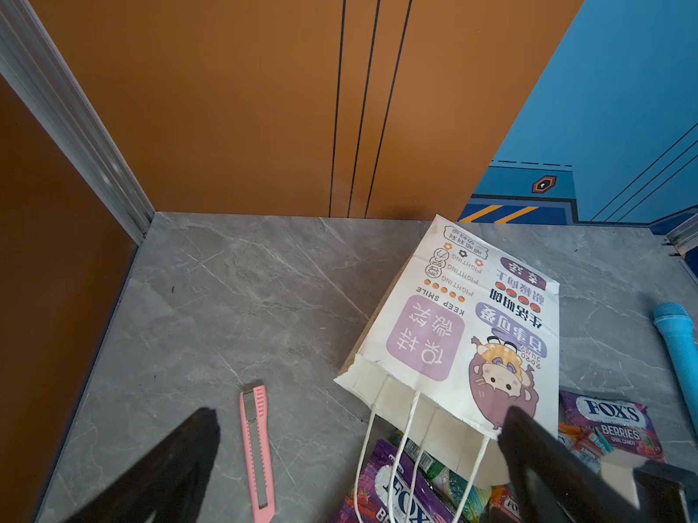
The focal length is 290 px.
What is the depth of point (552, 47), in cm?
37.6
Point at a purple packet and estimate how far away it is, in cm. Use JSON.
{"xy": [424, 498], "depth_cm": 34.5}
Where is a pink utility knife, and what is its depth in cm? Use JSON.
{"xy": [253, 400], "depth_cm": 39.5}
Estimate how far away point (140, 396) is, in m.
0.39
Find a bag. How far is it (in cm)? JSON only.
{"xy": [459, 342], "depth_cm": 33.5}
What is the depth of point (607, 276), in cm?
61.6
